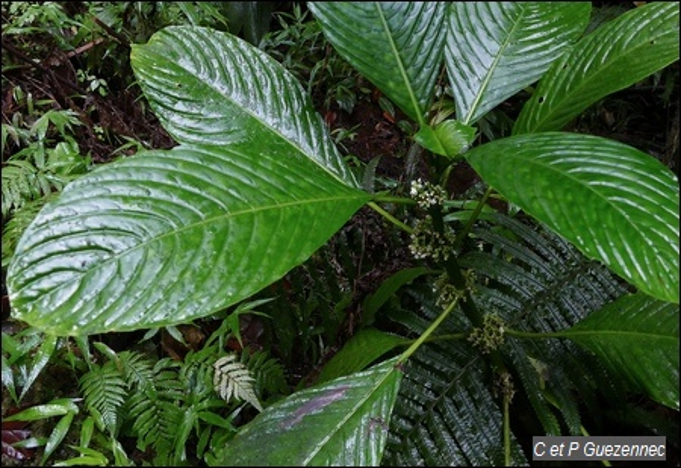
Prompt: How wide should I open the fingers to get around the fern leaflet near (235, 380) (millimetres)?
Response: The fern leaflet near (235, 380): about 33 mm.

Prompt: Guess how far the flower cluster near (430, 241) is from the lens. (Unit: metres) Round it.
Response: 0.86 m or so.

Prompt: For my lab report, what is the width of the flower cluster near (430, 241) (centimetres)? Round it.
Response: About 3 cm.

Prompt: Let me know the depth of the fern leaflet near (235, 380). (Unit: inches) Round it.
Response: Around 36 in.

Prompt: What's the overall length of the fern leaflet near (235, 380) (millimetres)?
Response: 56 mm end to end.

